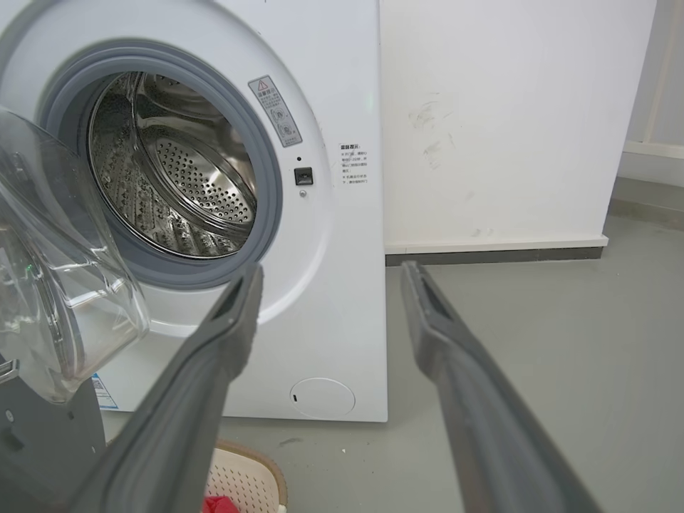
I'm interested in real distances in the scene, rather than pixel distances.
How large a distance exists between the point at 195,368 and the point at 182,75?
416mm

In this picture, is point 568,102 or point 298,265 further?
point 568,102

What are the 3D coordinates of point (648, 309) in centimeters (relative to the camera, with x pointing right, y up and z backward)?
(76.2, -13.2, -88.9)

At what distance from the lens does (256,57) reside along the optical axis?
1.234ft

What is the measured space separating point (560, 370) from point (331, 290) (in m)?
0.566

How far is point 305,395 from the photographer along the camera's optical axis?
61.5 cm

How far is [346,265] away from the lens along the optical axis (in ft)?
1.562

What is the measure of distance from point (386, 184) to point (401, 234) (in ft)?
0.545

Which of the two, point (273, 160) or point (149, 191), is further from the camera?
point (149, 191)

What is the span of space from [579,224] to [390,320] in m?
0.642

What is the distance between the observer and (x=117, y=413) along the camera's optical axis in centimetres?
69.1

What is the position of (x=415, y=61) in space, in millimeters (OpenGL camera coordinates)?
(181, 483, -870)

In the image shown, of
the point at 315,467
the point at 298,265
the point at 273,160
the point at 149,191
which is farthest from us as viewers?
the point at 149,191

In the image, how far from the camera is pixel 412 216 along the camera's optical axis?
1.064 meters

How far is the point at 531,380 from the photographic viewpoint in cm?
73.4

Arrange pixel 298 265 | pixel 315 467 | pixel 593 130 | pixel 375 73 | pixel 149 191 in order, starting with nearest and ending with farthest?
pixel 375 73
pixel 298 265
pixel 315 467
pixel 149 191
pixel 593 130

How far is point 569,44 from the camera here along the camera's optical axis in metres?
0.839

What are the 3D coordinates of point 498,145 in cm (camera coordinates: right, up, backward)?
(41.7, 29.8, -95.7)

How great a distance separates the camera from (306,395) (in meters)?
0.613

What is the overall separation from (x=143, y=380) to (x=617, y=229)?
151.0 cm

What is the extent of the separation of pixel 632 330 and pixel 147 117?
48.18 inches

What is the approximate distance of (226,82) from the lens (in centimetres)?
39.5
